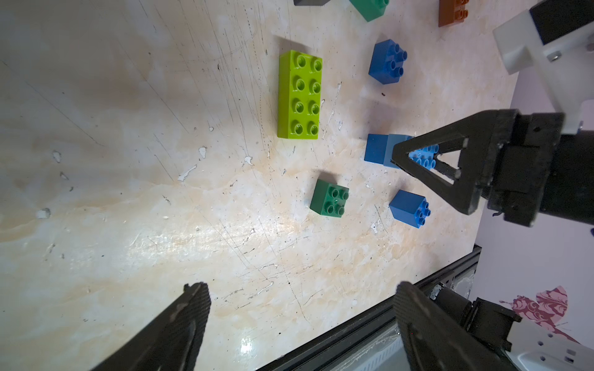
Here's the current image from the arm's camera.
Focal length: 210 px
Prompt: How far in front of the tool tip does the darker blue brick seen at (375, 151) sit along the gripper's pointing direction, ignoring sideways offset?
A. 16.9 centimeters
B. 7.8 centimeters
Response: A

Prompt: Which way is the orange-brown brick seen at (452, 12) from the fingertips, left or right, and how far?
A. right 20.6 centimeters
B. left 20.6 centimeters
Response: A

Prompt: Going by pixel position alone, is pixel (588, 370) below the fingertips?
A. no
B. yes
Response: B

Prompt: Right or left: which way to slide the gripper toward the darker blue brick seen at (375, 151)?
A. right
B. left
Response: A

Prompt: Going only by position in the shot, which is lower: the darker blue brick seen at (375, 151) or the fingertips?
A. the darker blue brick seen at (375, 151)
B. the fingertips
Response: B

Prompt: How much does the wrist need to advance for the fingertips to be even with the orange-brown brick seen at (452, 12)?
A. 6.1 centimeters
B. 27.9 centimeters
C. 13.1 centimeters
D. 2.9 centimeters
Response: B

